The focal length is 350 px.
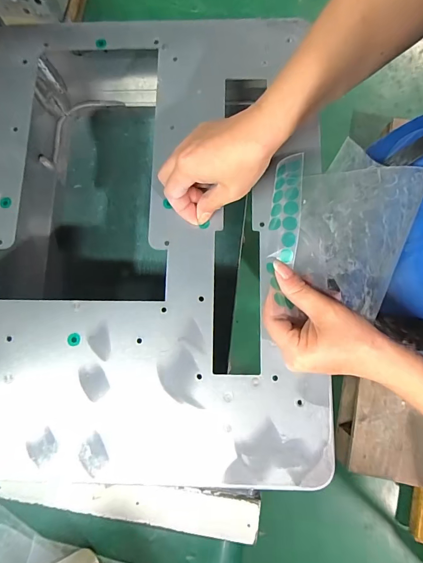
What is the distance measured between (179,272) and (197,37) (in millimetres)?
258

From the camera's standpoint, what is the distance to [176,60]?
360mm

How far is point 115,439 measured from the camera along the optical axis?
0.994 ft

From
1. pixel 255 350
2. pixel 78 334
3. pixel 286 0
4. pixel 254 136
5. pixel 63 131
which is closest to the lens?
pixel 254 136

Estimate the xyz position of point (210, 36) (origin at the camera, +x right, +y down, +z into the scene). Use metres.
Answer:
(-0.001, -0.264, 0.362)

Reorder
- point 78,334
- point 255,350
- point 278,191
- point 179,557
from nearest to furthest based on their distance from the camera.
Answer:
point 278,191 → point 78,334 → point 179,557 → point 255,350

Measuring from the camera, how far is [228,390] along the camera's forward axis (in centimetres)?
30.6

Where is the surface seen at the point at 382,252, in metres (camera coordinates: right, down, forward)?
(0.144, -0.025, 0.286)

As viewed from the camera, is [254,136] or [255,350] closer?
[254,136]

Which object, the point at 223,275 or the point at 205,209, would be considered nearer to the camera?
the point at 205,209

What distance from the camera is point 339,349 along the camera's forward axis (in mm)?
245

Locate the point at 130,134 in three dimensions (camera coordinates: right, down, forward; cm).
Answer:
(-11.6, -21.3, 49.4)

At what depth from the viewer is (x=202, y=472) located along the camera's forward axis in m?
0.295

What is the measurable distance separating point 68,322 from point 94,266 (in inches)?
6.14

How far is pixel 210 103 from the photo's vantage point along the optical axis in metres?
0.351

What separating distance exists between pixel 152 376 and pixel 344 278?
7.30 inches

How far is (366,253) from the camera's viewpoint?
27.9 cm

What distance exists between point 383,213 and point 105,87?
0.407 m

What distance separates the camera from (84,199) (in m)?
0.487

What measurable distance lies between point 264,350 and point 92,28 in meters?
0.384

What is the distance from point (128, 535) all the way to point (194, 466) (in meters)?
0.194

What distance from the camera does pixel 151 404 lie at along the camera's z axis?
31.0 centimetres

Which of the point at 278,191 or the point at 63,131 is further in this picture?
the point at 63,131
